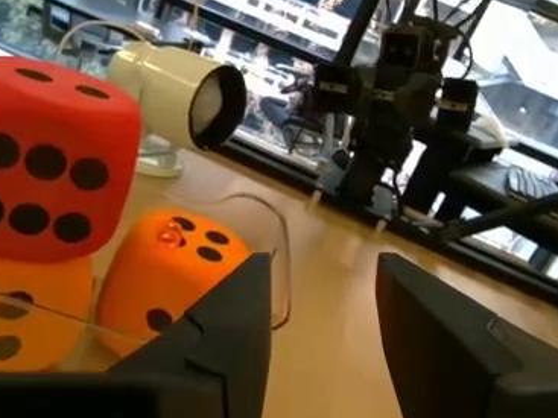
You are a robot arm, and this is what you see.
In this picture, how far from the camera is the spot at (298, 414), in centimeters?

35.0 cm

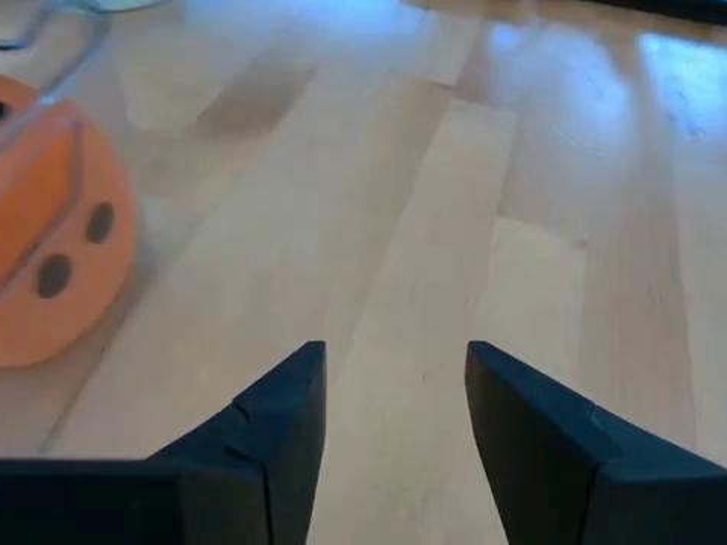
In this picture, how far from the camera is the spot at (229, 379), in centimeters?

20.8 cm

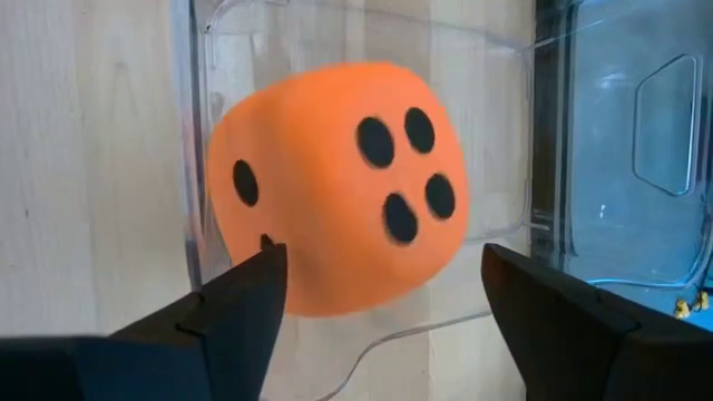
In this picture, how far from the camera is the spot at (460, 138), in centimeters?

24.9 cm

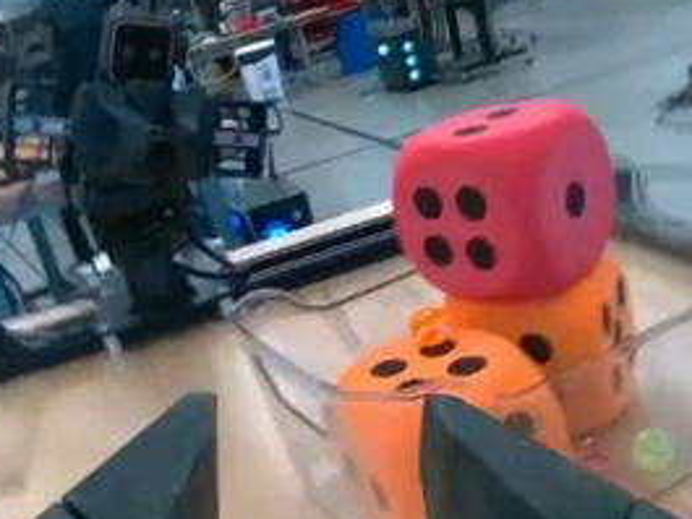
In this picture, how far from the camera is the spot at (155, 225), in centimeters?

73.1 cm

